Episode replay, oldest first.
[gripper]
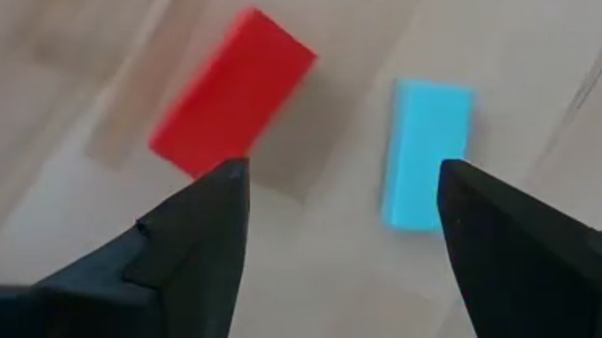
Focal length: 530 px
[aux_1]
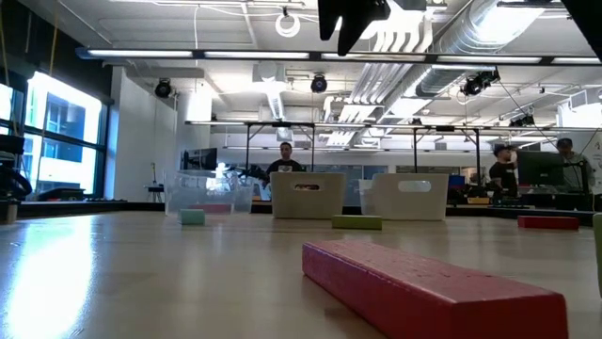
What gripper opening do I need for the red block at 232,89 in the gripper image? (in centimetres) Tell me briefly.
Somewhere near 3.0 centimeters.
